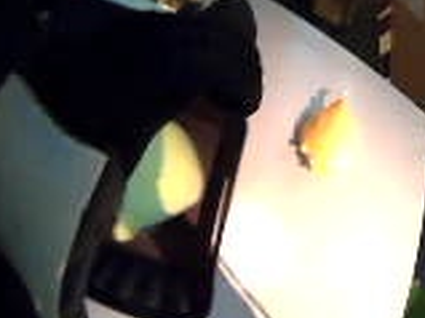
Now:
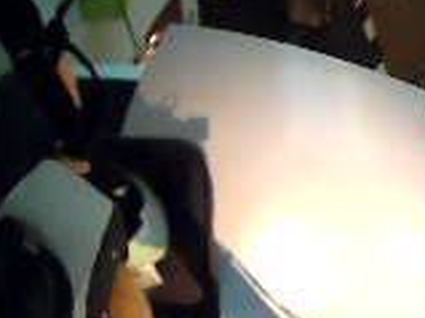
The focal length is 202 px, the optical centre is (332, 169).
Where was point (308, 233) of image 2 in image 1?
[295, 220]
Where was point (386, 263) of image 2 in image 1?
[357, 266]
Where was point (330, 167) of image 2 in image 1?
[330, 162]
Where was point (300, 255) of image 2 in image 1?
[283, 239]
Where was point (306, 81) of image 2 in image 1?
[328, 74]
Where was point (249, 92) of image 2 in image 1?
[274, 67]
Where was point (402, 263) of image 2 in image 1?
[370, 269]
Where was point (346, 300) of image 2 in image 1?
[313, 293]
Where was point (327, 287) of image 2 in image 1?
[300, 277]
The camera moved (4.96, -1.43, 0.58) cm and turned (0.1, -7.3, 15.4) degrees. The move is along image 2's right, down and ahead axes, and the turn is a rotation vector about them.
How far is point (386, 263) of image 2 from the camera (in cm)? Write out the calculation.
Same point in image 1: (357, 266)
Lens distortion: too large to triangulate
Estimated depth ≈ 42.0 cm
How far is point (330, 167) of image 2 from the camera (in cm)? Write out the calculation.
Same point in image 1: (330, 162)
Lens distortion: small
With the camera's turn undone = (330, 162) rotated by (-0.1, 7.3, -15.4) degrees = (354, 160)
Parallax in x = 354 − 330 = 24 px
Pixels from centre = 354 − 332 = 22 px
Depth = (focal length × move right − pixels from centre × move ahead) ÷ parallax = (202 × 4.96 − 22 × 0.58) ÷ 24 = (1001.92 − 12.76) ÷ 24 = 989.16 ÷ 24 = 41.2 cm
